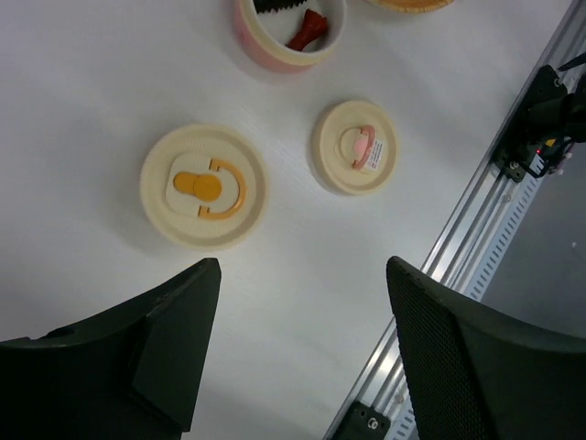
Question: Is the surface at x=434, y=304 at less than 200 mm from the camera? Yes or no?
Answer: yes

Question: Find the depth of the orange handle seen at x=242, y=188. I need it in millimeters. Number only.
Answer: 331

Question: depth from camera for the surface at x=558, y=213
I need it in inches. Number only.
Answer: 24.6

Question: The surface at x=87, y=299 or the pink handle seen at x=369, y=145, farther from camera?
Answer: pink handle seen at x=369, y=145

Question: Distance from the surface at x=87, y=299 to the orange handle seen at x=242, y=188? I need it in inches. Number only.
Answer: 7.3

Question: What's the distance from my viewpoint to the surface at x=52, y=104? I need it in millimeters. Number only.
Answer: 325

